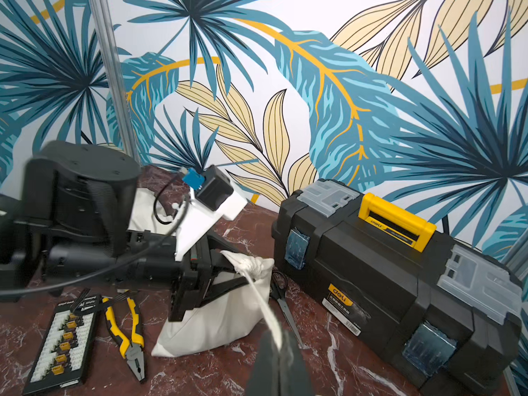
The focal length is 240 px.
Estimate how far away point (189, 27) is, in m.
0.631
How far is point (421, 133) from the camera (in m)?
0.539
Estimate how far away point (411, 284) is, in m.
0.358
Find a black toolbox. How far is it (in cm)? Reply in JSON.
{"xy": [424, 297], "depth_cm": 34.4}
